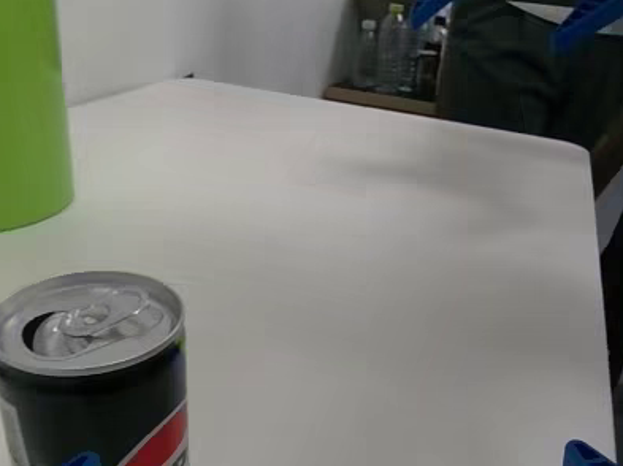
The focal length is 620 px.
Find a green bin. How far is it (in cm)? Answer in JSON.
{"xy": [15, 135], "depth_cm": 41.8}
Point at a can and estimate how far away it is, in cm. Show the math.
Pixel: (111, 368)
Edges: (9, 451), (187, 444)
Apparent size = √((187 - 9)² + (451 - 444)²) = 178 px
Actual size ≈ 4.9 cm
Depth = focal length · actual size / apparent size = 620 · 4.9 / 178 = 17.1 cm
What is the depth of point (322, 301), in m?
0.40
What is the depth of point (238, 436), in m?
0.28
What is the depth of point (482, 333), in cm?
37.5
